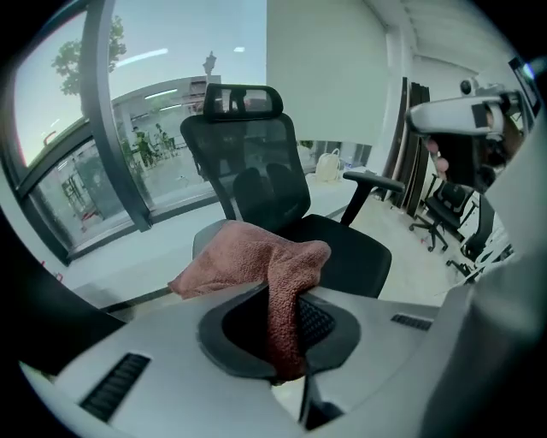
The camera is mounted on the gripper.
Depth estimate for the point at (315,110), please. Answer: It's roughly 0.726 m from the lens.
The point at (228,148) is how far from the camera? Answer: Estimated at 0.447 m.
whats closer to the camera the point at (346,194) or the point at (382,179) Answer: The closer one is the point at (382,179).
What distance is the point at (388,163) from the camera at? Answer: Looks like 1.504 m.
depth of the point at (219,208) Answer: About 0.805 m.
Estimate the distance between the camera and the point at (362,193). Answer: Around 0.468 m.
